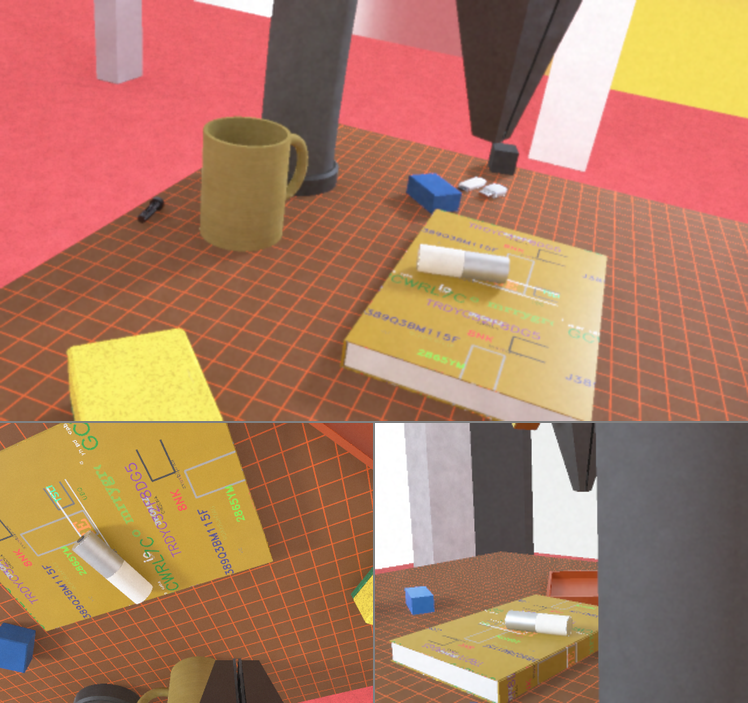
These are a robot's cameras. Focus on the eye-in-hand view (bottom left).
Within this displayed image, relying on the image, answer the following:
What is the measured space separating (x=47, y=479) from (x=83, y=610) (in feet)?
0.422

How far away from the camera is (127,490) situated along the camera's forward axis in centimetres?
25.5

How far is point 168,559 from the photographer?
0.289m

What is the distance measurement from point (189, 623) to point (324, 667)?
0.566ft

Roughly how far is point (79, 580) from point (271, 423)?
8.11 inches

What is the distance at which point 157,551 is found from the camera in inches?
11.22

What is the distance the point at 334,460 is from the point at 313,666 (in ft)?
0.808

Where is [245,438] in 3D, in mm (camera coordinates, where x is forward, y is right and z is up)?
(250, 44, 93)

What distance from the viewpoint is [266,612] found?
0.347 m

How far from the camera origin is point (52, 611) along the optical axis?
1.084ft

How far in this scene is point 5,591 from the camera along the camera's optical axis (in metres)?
0.349

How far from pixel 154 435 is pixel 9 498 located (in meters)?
0.123

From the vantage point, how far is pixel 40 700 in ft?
1.489

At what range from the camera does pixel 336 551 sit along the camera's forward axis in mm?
301

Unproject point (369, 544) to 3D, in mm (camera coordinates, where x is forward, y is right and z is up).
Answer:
(295, 164, 16)

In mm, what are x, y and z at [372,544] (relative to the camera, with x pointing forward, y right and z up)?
(294, 167, 16)

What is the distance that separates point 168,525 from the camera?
0.886 feet

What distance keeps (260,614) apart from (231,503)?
143 millimetres
